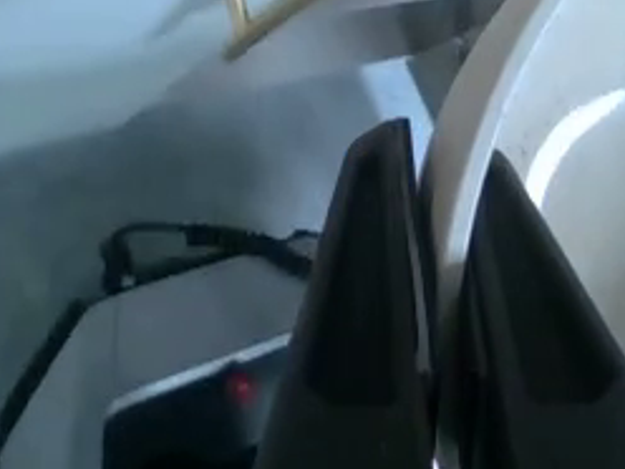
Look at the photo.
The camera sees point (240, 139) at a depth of 97.5 cm.
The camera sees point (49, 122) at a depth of 63.1 cm.
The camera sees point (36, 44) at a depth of 37.5 cm.
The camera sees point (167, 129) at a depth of 94.0 cm.
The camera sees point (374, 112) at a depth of 106.3 cm.
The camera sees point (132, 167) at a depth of 92.5 cm.
